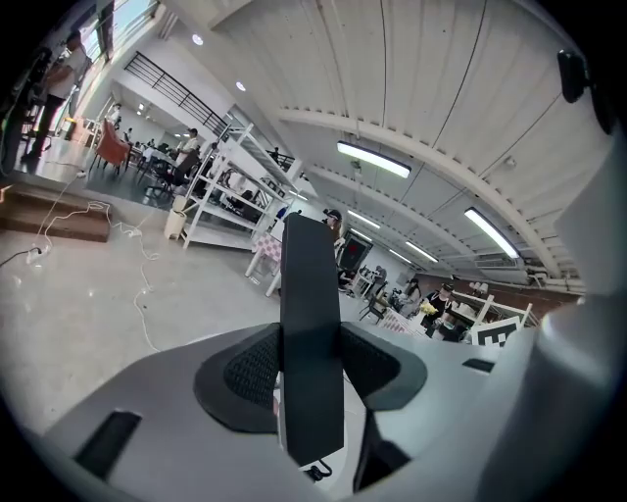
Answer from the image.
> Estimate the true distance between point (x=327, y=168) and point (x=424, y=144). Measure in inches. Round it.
106 inches
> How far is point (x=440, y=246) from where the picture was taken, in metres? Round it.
3.63 metres
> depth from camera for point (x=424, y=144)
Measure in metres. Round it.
1.37 metres
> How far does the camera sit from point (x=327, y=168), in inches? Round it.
147 inches
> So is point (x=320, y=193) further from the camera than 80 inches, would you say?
yep
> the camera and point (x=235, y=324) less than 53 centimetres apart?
nope
